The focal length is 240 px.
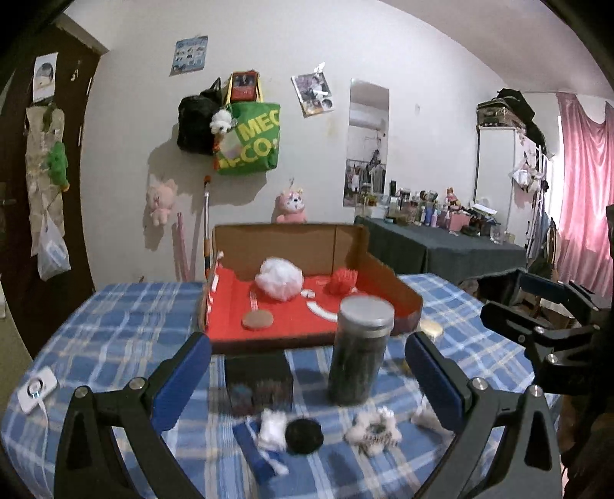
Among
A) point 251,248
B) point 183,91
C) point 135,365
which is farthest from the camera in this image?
point 183,91

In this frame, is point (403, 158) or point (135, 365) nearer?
point (135, 365)

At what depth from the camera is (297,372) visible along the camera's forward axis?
0.984 feet

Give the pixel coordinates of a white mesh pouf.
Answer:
(278, 282)

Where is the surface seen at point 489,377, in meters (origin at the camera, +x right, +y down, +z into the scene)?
(0.293, 0.178, 0.262)

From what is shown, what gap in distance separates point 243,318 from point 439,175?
1.83 metres

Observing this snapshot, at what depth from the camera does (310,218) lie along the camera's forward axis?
1.43 m

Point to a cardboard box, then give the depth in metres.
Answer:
(387, 274), 0.476 metres

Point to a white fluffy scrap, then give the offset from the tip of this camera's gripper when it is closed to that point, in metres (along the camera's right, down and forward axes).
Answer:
[272, 428], offset (-0.034, 0.123, 0.058)

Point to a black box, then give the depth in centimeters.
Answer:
[258,384], 20.8 centimeters

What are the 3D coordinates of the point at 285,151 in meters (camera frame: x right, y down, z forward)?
(-0.127, -0.663, 1.243)

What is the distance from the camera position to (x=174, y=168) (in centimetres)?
110.3

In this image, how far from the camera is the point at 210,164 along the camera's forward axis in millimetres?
1155

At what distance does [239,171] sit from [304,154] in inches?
16.37

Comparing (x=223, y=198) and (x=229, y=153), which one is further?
(x=223, y=198)

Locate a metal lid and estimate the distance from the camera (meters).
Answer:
[366, 311], 0.228 meters

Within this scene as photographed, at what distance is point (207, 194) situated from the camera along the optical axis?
3.809 ft

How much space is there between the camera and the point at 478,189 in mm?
1632

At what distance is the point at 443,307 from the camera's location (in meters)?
0.48

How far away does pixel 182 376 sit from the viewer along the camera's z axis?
76 millimetres

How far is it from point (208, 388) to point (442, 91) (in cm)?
225.6

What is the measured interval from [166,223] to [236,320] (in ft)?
3.72
